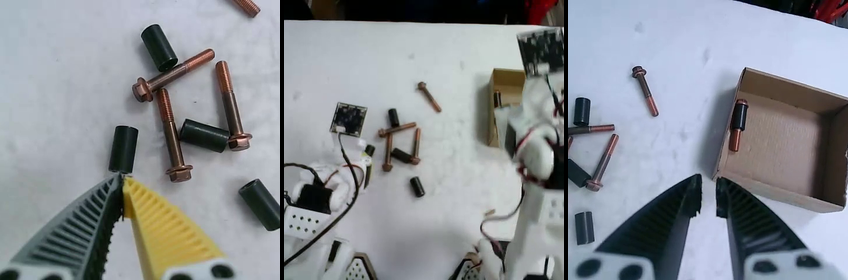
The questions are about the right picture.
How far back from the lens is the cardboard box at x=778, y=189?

29.1 cm

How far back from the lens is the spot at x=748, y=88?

36.8 cm

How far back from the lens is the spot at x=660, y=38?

39.8 cm

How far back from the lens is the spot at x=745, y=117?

35.1 cm

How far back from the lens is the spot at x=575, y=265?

7.4 cm

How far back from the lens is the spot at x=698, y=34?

40.7 cm

